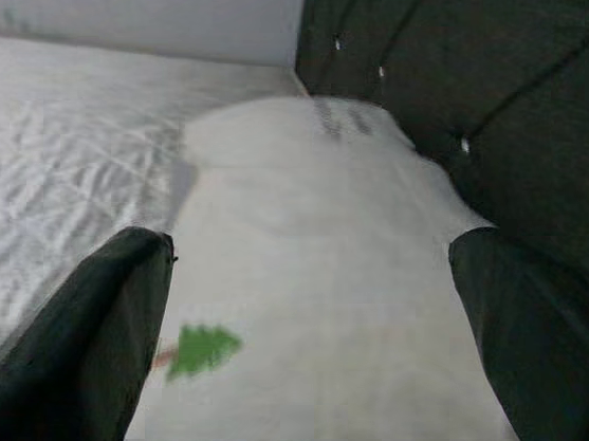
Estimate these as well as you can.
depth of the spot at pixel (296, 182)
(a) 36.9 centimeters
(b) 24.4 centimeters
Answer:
(a) 36.9 centimeters
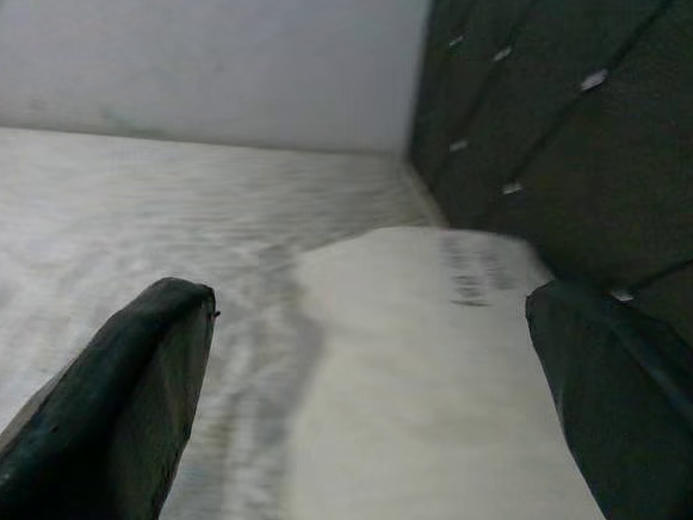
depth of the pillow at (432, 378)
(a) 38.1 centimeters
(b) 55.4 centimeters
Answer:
(a) 38.1 centimeters
